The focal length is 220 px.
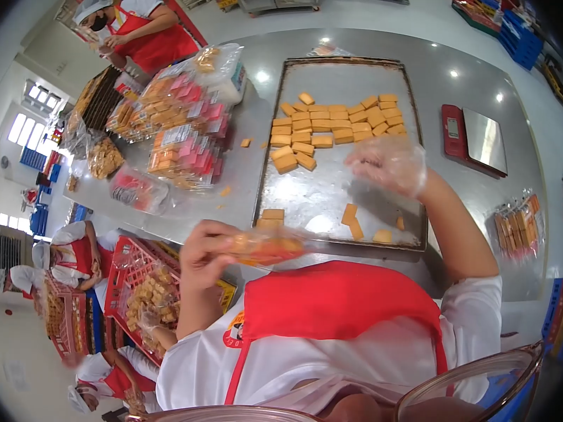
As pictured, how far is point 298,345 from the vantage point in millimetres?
193

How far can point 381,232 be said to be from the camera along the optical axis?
34.2 cm

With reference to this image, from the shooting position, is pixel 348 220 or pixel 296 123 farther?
pixel 296 123

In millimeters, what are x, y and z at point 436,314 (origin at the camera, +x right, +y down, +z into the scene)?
(191, 125, 191)

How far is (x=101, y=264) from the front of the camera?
3.686 ft

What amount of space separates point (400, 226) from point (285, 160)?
0.800 feet

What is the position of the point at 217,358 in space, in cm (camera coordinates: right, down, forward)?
(-7.2, 17.0, 19.7)

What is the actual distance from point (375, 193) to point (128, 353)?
5.380ft

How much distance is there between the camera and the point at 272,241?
25.3 centimetres

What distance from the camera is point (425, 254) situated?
34.4cm

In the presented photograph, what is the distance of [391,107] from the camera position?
0.373m

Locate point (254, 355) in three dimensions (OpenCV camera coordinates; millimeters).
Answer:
(-27, 154, 190)

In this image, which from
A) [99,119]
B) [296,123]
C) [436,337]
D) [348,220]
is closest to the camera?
[436,337]

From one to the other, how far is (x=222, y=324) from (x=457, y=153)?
55.1 centimetres

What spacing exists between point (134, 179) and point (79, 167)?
975 millimetres

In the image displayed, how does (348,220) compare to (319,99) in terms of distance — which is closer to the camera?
(348,220)

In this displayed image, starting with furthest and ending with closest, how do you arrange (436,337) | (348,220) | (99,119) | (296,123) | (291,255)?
(99,119) → (296,123) → (348,220) → (291,255) → (436,337)

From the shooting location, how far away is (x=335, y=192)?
1.265 ft

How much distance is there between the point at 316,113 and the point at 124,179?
471 millimetres

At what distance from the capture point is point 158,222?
0.573 m

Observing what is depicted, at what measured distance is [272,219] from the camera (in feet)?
1.283

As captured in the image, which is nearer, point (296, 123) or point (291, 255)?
point (291, 255)

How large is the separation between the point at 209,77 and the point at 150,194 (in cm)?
34.9
